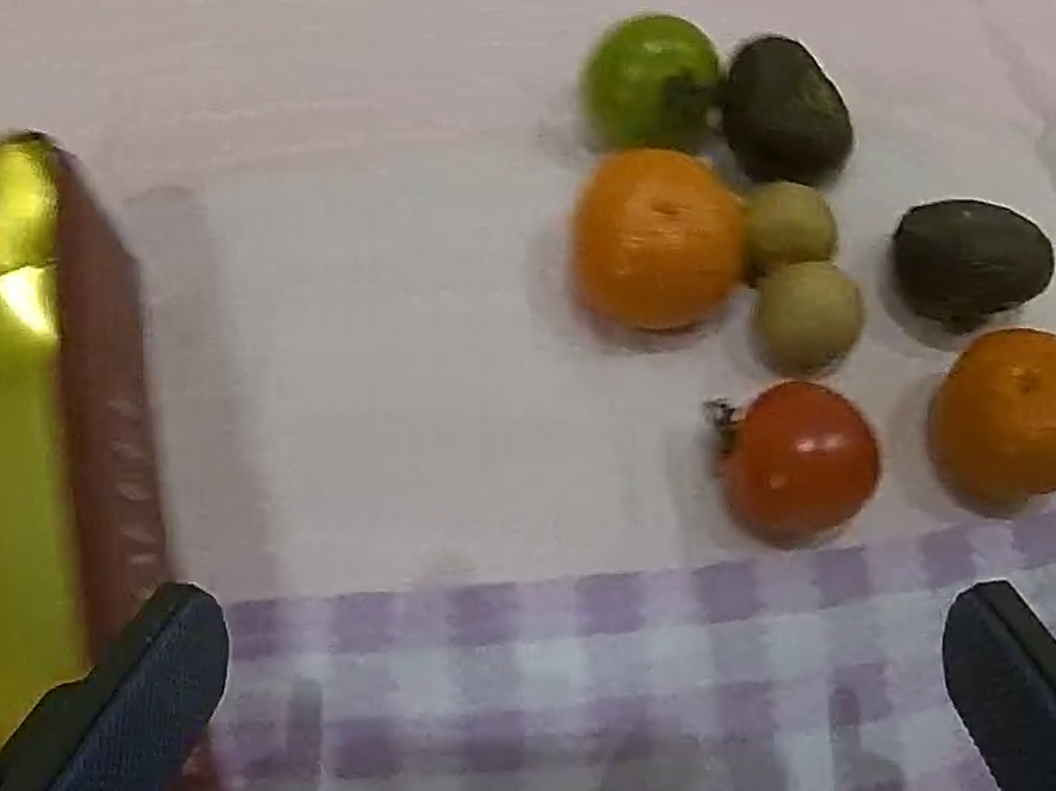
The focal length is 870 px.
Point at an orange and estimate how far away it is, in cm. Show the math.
Location: (658, 257)
Edge pixels: (658, 149), (658, 330)
Size in pixels = 330 - 149 = 181 px
Real size: about 4.1 cm
Distance = focal length * real size / size in pixels = 870 * 4.1 / 181 = 19.7 cm
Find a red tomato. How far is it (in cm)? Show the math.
Location: (798, 453)
Edge pixels: (723, 491), (869, 429)
Size in pixels = sqrt((869 - 723)^2 + (491 - 429)^2) = 159 px
Real size: about 3.2 cm
Distance = focal length * real size / size in pixels = 870 * 3.2 / 159 = 17.5 cm
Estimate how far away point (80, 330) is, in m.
0.154
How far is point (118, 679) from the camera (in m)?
0.079
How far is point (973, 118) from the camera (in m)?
0.244
